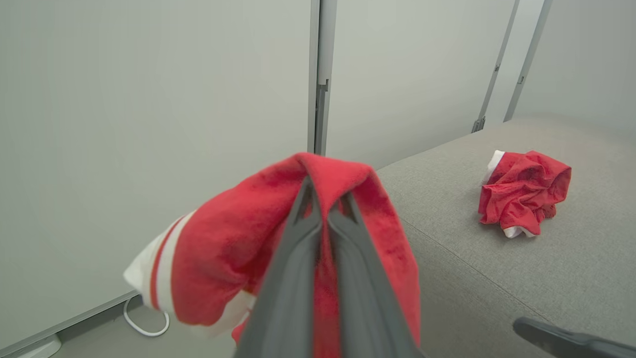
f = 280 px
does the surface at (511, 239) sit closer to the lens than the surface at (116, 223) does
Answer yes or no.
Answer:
Yes
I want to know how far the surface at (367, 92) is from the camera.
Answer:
I'd say 33.8 inches.
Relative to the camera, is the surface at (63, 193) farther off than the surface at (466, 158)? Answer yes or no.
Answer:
No
